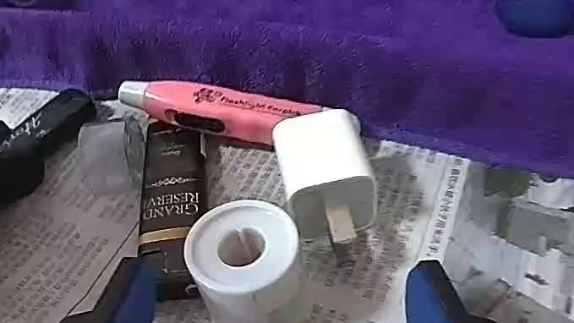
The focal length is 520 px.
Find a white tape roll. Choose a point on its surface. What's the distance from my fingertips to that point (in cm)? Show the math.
Where the fingertips would meet: pixel (286, 279), depth ≈ 12.9 cm
White tape roll: pixel (239, 253), depth ≈ 13.2 cm
Forward = object depth - fingertip depth = 13.2 - 12.9 = 0.3 cm
Right of the fingertips ≈ -1.2 cm
Down from the fingertips ≈ -0.6 cm
Straight-line distance = √(forward² + right² + down²) = √(0.3² + (-1.2)² + (-0.6)²) = 1.4 cm
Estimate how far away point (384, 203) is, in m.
0.17
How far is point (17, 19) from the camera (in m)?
0.22
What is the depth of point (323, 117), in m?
0.16
